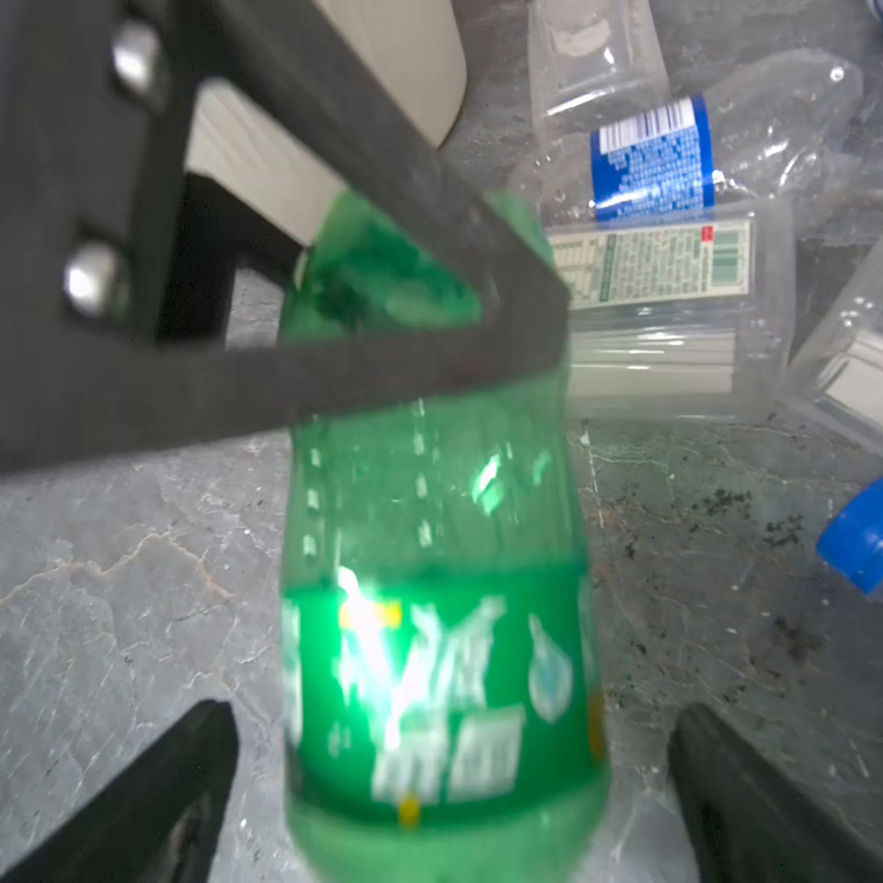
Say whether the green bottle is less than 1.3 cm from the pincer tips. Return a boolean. false
